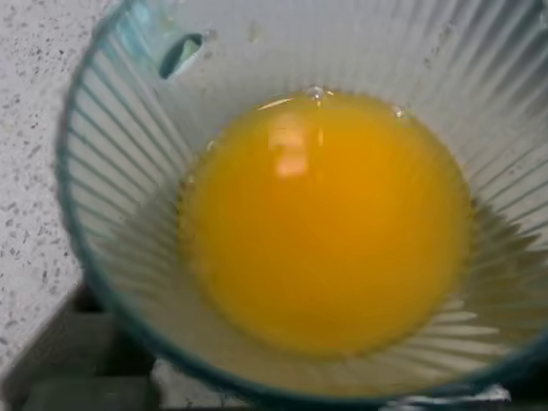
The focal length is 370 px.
The depth at the surface at column 58, row 67 is 20.6 cm.
The surface at column 13, row 282 has a depth from the camera of 16.1 cm.
The distance between the lens and the surface at column 48, row 123 is 19.2 cm.
Looking at the surface at column 45, row 196 and the surface at column 40, row 72, the camera sits closer to the surface at column 45, row 196.
In the comparison between the surface at column 74, row 32 and the surface at column 54, row 174, the closer to the camera is the surface at column 54, row 174.
